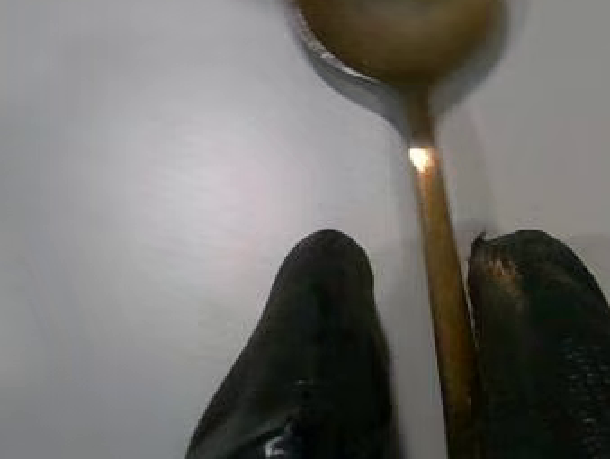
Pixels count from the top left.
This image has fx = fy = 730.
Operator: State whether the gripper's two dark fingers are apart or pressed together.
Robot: Apart
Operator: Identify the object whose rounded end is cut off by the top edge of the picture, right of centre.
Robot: It is a gold-coloured spoon.
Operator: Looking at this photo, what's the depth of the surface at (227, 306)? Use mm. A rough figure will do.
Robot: 111
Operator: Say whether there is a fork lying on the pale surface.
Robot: No, there is no fork on the pale surface.
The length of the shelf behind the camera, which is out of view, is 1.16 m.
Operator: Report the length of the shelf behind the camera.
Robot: The shelf behind the camera is 1.16 m long.
